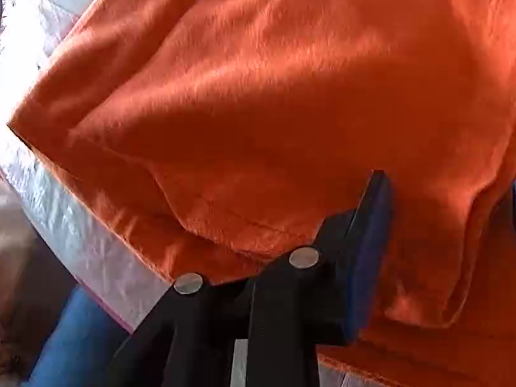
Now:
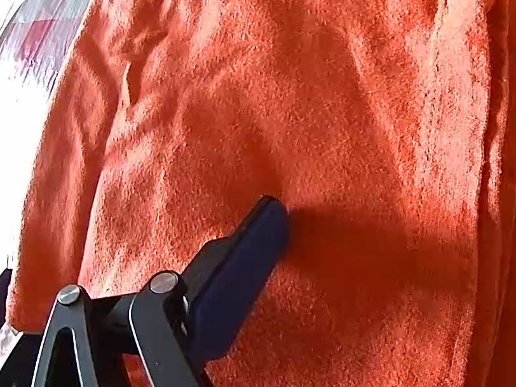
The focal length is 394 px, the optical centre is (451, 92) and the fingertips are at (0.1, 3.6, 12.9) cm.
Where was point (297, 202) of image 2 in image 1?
[389, 42]
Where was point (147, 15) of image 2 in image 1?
out of view
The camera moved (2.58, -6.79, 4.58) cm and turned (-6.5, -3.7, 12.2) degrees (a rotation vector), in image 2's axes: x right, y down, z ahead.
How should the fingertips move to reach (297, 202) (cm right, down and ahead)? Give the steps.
Same point in image 1: (389, 42)
Lens distortion: large, but it has little effect on this depth
Corrected for the turn = (389, 42) rotated by (6.5, 3.7, -12.2) degrees = (400, 9)
Parallax in y = 9 - 202 = -193 px
Pixels from centre = 9 - 92 = -83 px
Depth = (focal length · move down - pixels from centre · move ahead) / parallax = (394 · (-6.79) - (-83) · 4.58) / (-193) = (-2675.26 - (-380.14)) / (-193) = -2295.12 / (-193) = 11.9 cm
Right of the camera ≈ -5.1 cm
Down from the camera ≈ 3.6 cm
From the fingertips = (right, down, depth) - fingertips = (-5.1, 3.6, 11.9) - (0.1, 3.6, 12.9) = (-5.2, 0.0, -1.0) cm
Between the fingers? no
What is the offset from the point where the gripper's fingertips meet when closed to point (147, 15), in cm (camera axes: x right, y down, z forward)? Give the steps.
Same point in image 1: out of view, so can't triangulate
Estimated depth ≈ 14.5 cm
Right of the camera ≈ -14.7 cm
Down from the camera ≈ -3.7 cm
From the fingertips = (right, down, depth) - fingertips = (-14.7, -3.7, 14.5) - (0.1, 3.6, 12.9) = (-14.8, -7.3, 1.6) cm
Between the fingers? no
